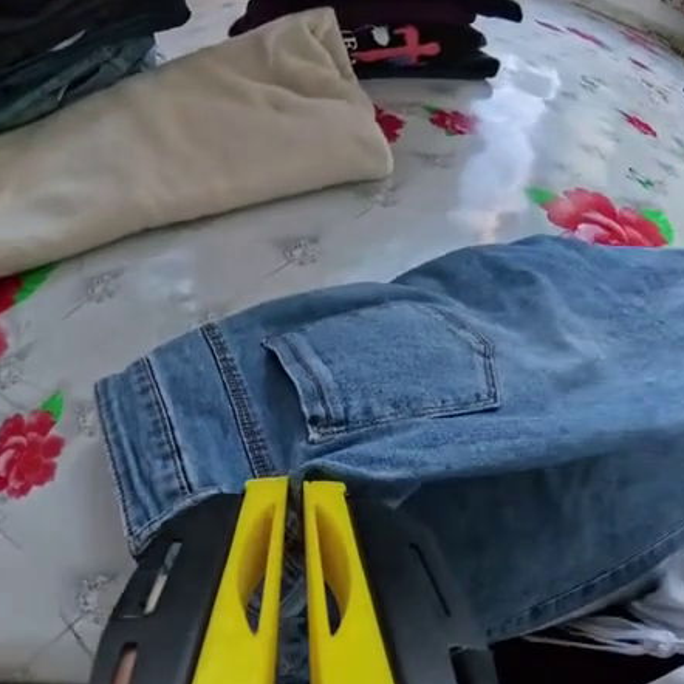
- front-most of the spot at column 522, row 174, the beige cloth at column 172, row 136: The beige cloth at column 172, row 136
